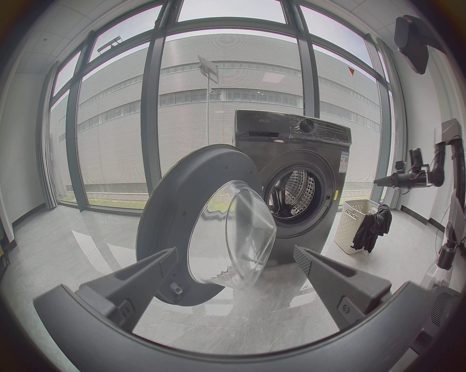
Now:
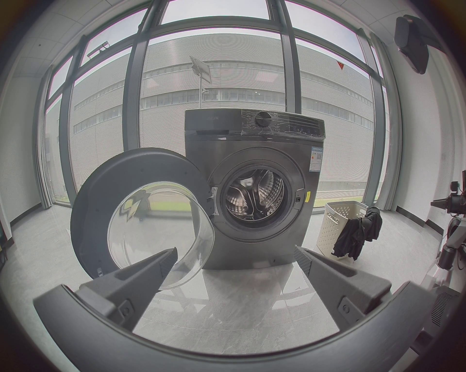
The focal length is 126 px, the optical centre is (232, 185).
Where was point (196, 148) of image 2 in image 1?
[247, 148]
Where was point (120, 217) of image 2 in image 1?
[203, 219]
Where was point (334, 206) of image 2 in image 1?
[351, 204]
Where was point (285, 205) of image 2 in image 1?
[317, 202]
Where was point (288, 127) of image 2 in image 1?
[326, 133]
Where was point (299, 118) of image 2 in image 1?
[333, 125]
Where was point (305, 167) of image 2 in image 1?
[336, 169]
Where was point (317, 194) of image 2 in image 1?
hidden
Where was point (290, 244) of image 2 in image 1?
[318, 239]
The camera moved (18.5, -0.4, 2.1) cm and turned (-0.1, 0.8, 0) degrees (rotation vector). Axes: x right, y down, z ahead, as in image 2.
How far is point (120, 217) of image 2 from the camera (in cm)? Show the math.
Same point in image 1: (203, 219)
Lens distortion: too large to triangulate
Depth ≈ 21.6 cm
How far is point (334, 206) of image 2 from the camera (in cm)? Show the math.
Same point in image 1: (351, 204)
Lens distortion: too large to triangulate
Depth ≈ 77.1 cm
